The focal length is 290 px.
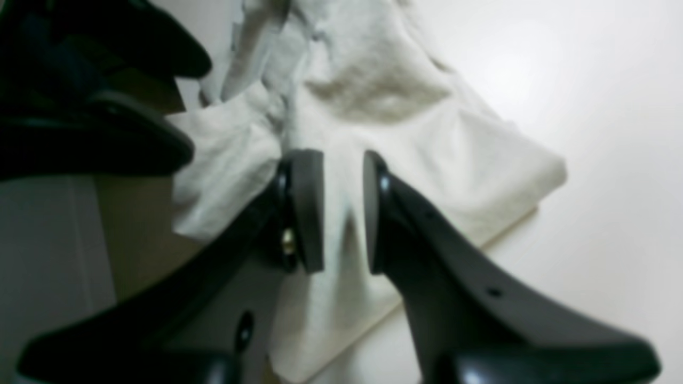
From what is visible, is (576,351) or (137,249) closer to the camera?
(576,351)

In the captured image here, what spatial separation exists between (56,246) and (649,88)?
1.687m

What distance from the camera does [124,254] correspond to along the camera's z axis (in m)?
1.265

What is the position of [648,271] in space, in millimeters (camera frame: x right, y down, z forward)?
(157, 41, 148)

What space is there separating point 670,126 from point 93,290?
1.674m

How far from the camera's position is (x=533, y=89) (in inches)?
6.85

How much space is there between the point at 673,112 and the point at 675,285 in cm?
9.1

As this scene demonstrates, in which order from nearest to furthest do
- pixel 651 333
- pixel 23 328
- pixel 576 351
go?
pixel 576 351
pixel 651 333
pixel 23 328

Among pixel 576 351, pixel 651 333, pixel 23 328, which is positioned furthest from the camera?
pixel 23 328

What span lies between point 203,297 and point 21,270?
155.0cm

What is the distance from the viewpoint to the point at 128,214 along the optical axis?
1283mm

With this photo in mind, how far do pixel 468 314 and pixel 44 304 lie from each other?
157.8 cm

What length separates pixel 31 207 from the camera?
3.739 feet

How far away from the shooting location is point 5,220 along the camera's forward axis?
1058 millimetres

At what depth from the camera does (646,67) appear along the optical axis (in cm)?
15.9

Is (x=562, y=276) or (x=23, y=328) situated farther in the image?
(x=23, y=328)

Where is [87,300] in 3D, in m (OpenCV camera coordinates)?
(-1.050, 0.445, 1.189)

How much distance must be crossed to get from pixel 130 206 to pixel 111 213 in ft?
0.370

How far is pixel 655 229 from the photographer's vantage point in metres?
0.149

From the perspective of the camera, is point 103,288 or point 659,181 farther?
point 103,288

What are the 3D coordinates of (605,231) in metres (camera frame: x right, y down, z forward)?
(0.141, 0.021, 0.155)

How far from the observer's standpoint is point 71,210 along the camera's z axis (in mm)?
1249

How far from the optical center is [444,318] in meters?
0.065
